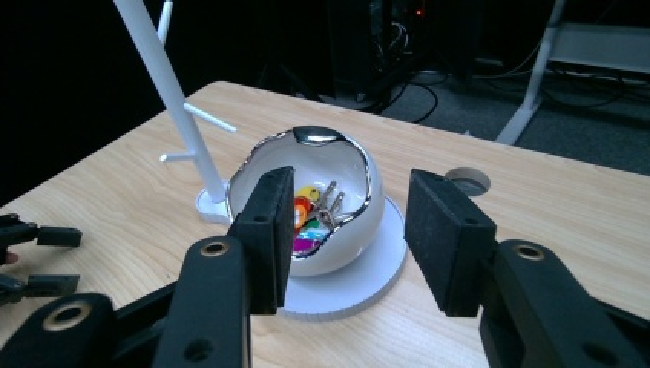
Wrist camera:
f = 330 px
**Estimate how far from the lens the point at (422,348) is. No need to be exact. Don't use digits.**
Twenty-five centimetres

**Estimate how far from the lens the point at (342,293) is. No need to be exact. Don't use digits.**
Twenty-eight centimetres

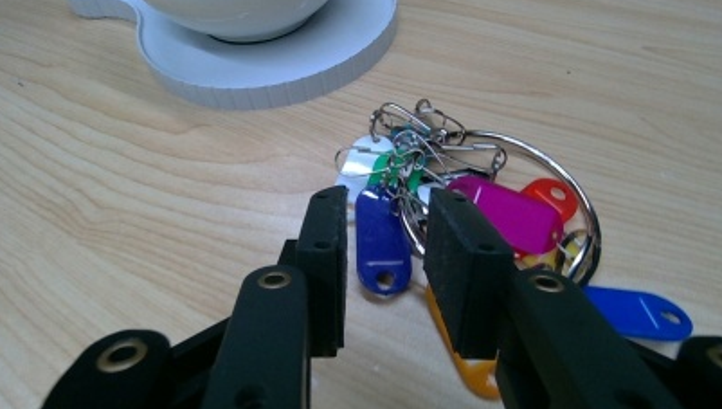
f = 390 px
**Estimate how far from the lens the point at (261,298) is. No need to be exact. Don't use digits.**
Seven centimetres

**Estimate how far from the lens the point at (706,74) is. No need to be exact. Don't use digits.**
Twenty-one centimetres

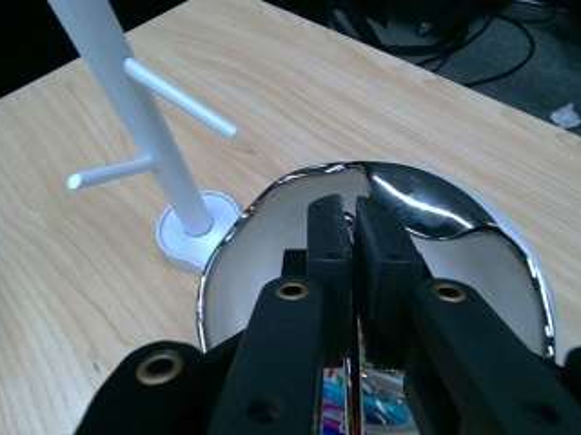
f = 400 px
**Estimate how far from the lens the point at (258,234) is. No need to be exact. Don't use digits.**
Eighteen centimetres

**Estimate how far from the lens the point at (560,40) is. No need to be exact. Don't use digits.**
One hundred thirty-nine centimetres

